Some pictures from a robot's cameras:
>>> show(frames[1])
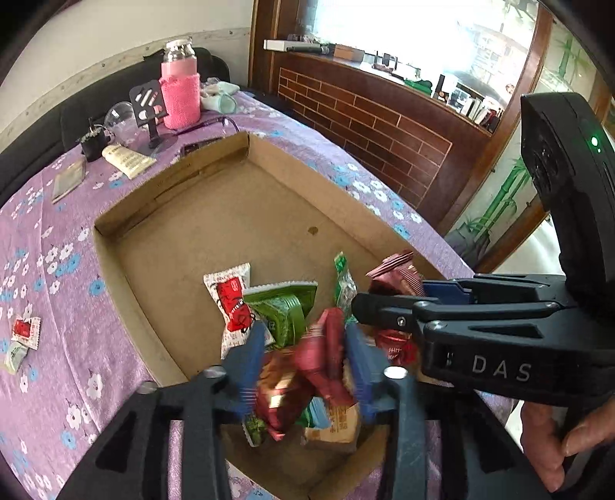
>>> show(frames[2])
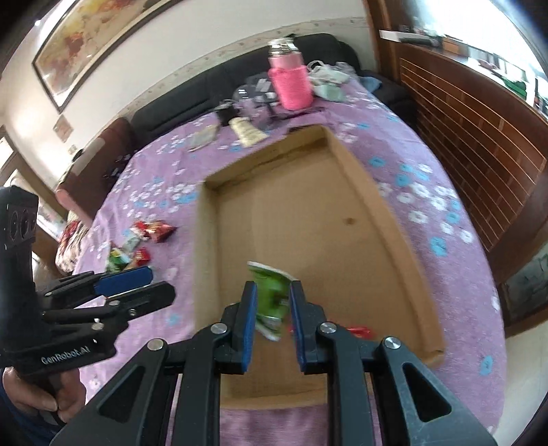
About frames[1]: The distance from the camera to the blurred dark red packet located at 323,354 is 93 mm.
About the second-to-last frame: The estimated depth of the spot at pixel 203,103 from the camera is 365 mm.
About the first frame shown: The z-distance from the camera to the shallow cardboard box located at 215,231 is 213 mm.
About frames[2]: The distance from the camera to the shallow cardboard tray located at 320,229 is 230 mm.
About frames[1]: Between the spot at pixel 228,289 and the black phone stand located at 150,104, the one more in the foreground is the spot at pixel 228,289.
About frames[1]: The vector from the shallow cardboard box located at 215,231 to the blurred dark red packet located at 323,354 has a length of 166 mm.
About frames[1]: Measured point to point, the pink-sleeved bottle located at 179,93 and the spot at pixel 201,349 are 421 mm apart.
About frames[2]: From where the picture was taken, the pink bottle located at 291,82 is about 386 mm away.
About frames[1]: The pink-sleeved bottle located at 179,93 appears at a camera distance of 294 mm.
